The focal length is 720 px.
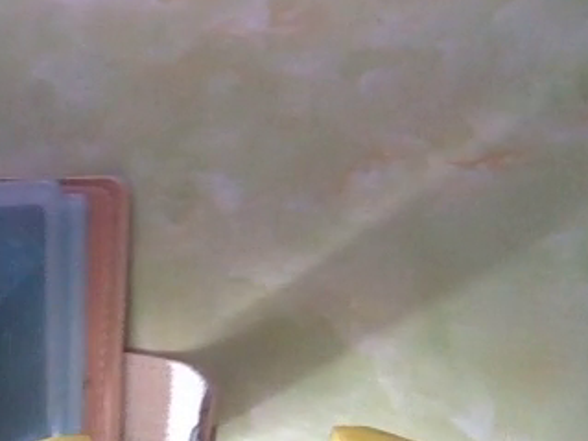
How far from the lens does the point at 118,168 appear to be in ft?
0.561

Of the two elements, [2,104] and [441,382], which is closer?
[441,382]

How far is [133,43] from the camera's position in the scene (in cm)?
17.0

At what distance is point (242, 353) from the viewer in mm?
160

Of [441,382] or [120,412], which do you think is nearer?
[441,382]

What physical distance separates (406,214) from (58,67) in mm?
96

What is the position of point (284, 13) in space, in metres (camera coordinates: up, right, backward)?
(0.045, -0.002, -0.157)

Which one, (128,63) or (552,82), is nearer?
(552,82)

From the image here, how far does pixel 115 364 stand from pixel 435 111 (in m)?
0.093

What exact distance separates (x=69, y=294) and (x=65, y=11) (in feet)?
0.236

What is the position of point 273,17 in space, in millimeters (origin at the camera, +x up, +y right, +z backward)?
(45, -5, -158)

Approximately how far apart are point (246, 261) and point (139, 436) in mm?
50

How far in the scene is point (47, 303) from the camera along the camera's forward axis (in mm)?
171

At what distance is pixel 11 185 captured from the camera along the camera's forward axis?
17.7cm

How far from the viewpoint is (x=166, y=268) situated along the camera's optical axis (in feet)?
0.546

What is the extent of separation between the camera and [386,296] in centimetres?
14.9

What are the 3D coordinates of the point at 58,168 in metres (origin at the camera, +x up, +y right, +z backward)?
(0.013, -0.060, -0.177)

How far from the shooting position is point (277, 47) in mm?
157

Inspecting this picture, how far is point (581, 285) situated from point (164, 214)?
0.287 ft

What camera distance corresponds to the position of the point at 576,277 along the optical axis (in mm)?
138
